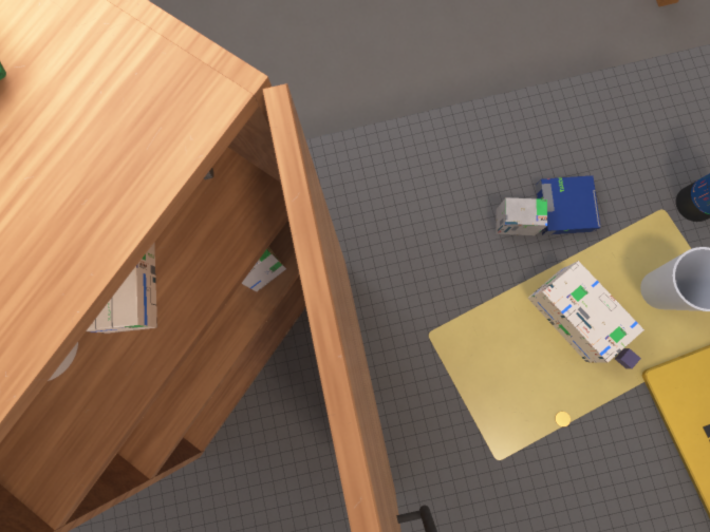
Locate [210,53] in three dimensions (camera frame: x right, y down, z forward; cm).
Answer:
(-8.0, -11.8, 28.3)

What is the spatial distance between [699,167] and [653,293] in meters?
0.24

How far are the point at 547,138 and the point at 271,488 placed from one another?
69.8 cm

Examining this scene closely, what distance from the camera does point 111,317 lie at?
399 millimetres

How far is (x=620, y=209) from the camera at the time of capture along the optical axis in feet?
2.65

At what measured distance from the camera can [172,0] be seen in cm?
196.4

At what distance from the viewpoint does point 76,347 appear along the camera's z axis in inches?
17.04

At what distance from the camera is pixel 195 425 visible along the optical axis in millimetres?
761

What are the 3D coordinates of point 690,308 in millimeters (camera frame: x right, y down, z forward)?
(447, 57, 680)

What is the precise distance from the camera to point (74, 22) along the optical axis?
291mm

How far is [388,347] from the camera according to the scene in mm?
783

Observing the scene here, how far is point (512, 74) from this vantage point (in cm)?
185.1

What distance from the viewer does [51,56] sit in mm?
287

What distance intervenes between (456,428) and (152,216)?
614 mm

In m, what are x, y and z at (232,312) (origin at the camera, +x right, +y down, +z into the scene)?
(-0.147, 0.057, 0.612)
